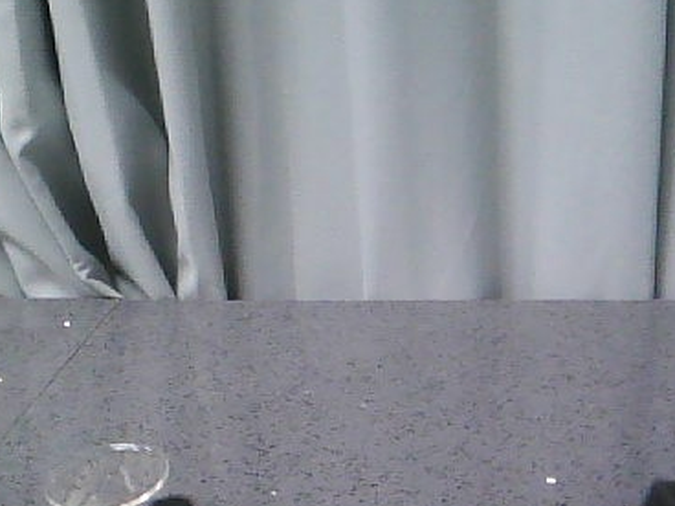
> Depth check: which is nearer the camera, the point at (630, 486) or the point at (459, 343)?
the point at (630, 486)
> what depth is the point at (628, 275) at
about 69.8 cm
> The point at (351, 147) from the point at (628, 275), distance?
about 24.1 cm
